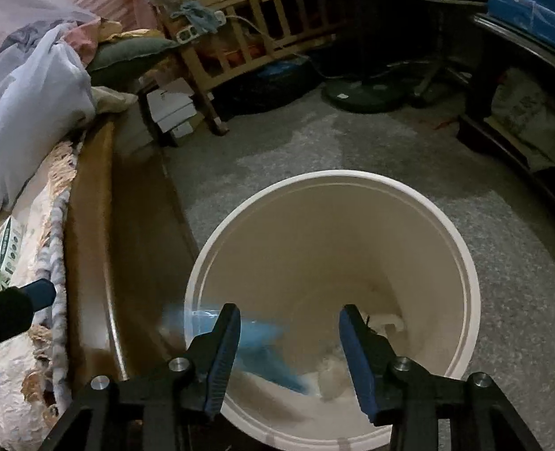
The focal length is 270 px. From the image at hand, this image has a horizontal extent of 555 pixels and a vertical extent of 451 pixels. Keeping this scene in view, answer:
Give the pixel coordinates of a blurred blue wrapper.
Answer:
(264, 349)

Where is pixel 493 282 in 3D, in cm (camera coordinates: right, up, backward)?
(50.2, -12.5, -48.2)

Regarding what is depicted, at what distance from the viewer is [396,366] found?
68 millimetres

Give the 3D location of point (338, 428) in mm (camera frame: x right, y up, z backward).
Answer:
(51, -171, -181)

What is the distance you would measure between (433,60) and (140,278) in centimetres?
127.2

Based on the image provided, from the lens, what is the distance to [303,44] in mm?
923

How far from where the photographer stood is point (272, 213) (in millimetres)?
307

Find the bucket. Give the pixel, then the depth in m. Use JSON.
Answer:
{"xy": [371, 175], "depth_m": 0.270}

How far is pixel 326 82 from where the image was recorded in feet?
3.46

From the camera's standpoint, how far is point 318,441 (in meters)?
0.15

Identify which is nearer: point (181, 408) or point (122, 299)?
point (181, 408)

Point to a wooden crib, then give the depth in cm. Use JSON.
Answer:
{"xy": [247, 16], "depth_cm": 77.6}

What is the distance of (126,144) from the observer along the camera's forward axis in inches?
16.78

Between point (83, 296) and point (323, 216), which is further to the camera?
point (323, 216)

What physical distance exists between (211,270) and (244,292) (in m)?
0.07

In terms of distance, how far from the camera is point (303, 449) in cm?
15.0

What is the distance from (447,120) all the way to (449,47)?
0.35m

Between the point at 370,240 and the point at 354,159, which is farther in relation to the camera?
the point at 354,159

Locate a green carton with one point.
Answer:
(1, 256)

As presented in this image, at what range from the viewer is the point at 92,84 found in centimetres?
35.8

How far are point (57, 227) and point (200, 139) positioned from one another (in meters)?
0.94
